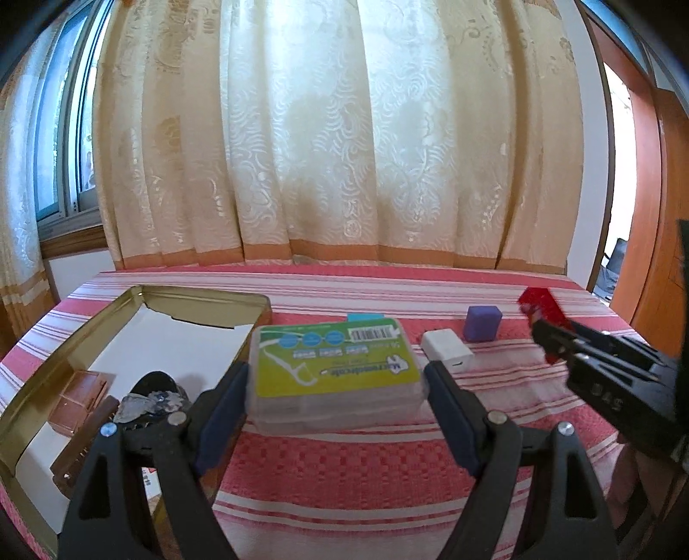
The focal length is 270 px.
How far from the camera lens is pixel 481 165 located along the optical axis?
0.390 meters

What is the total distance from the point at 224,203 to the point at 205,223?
52mm

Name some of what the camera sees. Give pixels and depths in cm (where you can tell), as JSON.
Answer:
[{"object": "clear floss-pick box", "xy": [333, 370]}, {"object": "red-and-white striped bed", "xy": [344, 469], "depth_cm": 14.8}, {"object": "brown compartment box", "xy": [77, 401]}, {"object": "white charger", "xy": [445, 358]}, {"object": "gold tin", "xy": [56, 365]}, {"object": "purple cube", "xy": [482, 322], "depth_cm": 26.3}]

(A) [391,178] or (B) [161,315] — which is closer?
(B) [161,315]

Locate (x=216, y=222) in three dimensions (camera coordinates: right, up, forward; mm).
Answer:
(-214, 129, 422)

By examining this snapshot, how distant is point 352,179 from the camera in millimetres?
392

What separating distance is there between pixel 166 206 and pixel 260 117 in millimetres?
237

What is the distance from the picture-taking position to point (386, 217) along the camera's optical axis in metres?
0.451

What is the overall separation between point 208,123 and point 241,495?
48.1 cm

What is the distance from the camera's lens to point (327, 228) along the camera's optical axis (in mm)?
445

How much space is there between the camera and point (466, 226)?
0.453 m

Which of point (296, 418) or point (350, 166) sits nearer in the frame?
point (296, 418)

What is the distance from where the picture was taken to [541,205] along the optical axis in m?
0.409

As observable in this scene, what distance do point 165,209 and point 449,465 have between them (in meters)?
0.550

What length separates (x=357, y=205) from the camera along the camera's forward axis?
0.418m

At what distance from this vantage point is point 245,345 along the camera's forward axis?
0.181 m

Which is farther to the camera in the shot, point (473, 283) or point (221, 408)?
point (473, 283)

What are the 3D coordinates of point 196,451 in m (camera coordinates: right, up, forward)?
(-0.042, -0.046, 0.060)
